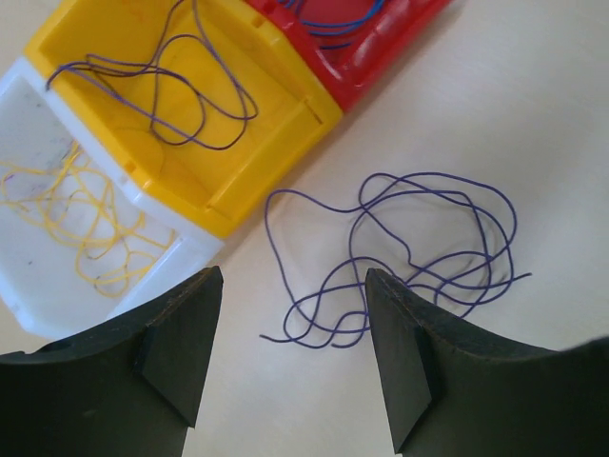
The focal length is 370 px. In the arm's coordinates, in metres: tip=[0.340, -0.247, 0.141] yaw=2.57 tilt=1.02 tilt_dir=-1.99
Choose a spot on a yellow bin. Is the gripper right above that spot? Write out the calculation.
Yellow bin: pixel (288, 124)
Spot straight below the gripper: (342, 274)
Gap right in the picture ≈ -0.024 m
Gap up in the picture ≈ 0.095 m
Picture right, in the arm's axes = (cos(yaw), sin(yaw)) = (cos(2.57), sin(2.57)) = (-0.841, 0.541)
Picture up, in the arm's axes = (-sin(yaw), cos(yaw)) = (-0.541, -0.841)
Move = gap right * picture right + gap up * picture up = -0.024 * (-0.841, 0.541) + 0.095 * (-0.541, -0.841) = (-0.031, -0.093) m
New position = tip + move = (0.340, -0.247) + (-0.031, -0.093) = (0.309, -0.340) m
Distance to move = sqrt((-0.031)^2 + (-0.093)^2) = 0.098 m
Lined up (within 0.02 m)? 0.098 >= 0.02, so no
